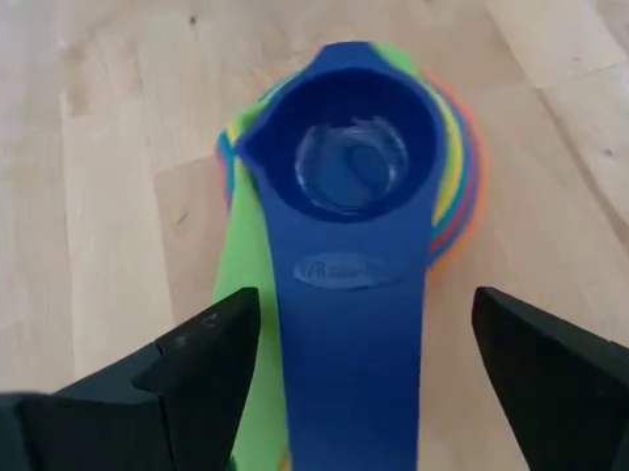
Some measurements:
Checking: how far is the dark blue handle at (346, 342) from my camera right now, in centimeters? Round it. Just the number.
11
